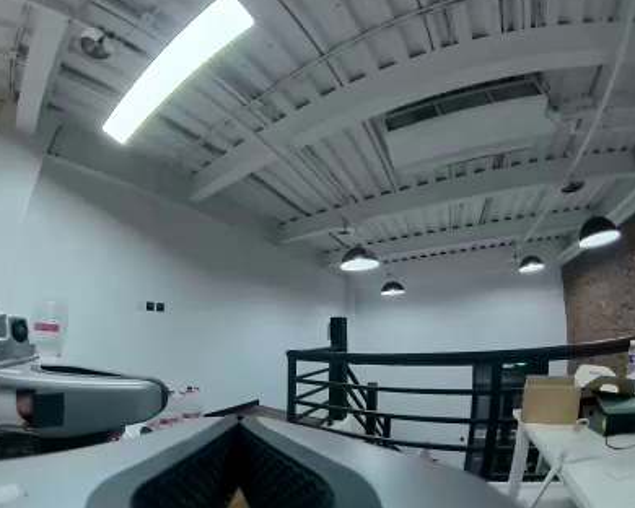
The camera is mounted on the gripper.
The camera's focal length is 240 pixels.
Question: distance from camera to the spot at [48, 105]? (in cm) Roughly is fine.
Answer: That's 125 centimetres.

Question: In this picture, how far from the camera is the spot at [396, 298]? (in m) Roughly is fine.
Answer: 6.71 metres.

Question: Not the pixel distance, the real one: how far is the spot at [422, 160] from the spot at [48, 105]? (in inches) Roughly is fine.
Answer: Estimated: 139 inches.

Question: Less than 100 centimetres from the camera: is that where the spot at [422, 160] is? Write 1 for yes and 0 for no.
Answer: 0

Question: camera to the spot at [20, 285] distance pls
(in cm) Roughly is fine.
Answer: Estimated at 102 centimetres.

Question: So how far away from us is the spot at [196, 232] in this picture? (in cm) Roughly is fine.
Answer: 277 centimetres, roughly.

